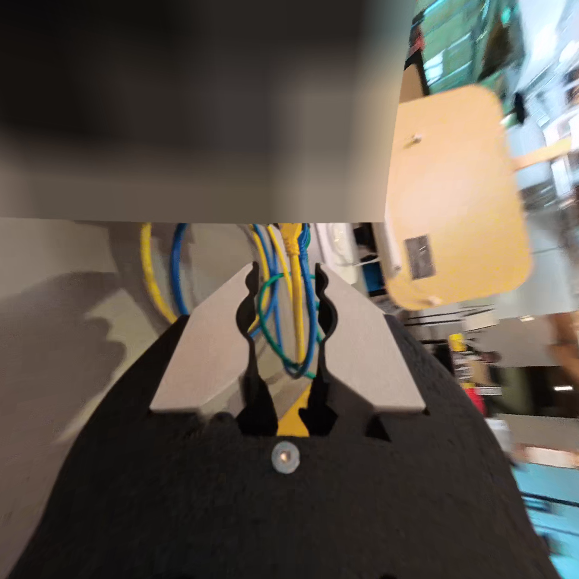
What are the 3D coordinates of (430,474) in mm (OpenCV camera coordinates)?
(27, 36, 47)

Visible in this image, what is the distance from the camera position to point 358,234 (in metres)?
2.037

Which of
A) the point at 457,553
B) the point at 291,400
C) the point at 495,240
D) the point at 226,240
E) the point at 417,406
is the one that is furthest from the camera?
the point at 495,240

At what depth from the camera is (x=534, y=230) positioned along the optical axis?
16.095 feet

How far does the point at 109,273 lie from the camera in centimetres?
17.3

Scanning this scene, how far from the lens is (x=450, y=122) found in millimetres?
401

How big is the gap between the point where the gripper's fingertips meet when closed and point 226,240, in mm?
147

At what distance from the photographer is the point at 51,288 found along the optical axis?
14.6cm

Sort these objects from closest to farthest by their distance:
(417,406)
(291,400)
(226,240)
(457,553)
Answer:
(457,553)
(417,406)
(226,240)
(291,400)

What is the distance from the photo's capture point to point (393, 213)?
16.10 inches

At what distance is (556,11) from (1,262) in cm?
610.5

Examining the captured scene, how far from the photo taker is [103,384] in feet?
0.515

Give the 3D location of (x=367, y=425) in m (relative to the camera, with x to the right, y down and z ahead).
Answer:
(0.021, 0.036, 0.065)

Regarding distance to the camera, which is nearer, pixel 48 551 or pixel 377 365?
pixel 48 551

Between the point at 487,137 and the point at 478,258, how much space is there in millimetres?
198

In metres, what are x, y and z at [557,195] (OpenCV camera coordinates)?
(4.216, -1.476, 3.818)

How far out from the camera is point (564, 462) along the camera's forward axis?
396.9cm

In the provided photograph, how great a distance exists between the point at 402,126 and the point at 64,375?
523mm

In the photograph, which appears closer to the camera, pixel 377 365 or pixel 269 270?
pixel 377 365

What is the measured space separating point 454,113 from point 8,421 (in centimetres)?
61.3

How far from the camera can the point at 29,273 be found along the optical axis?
0.139m

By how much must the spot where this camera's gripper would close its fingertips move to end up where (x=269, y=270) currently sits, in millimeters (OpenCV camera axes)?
(-25, -11, 167)

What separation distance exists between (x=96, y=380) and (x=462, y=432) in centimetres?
19.2

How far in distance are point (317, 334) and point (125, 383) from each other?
26.4cm

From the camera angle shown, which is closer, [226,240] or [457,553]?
[457,553]

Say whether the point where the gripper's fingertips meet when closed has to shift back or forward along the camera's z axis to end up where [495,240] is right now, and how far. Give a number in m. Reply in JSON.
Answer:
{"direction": "forward", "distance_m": 0.250}

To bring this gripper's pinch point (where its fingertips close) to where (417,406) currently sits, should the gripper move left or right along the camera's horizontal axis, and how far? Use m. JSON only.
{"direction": "right", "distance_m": 0.034}
